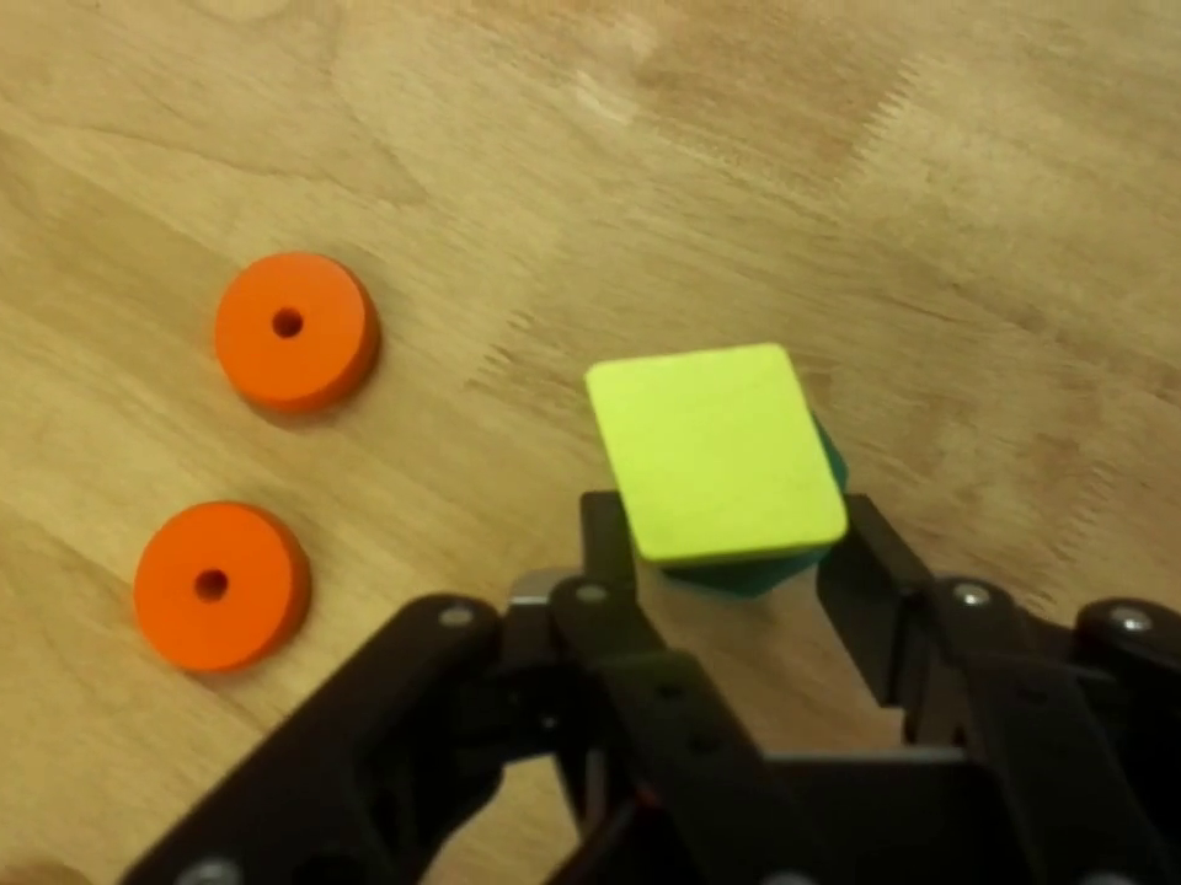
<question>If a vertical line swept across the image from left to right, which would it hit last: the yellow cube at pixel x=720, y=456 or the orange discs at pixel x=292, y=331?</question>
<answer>The yellow cube.</answer>
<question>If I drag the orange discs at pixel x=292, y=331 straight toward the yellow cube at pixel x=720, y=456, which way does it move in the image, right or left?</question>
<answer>Right.</answer>
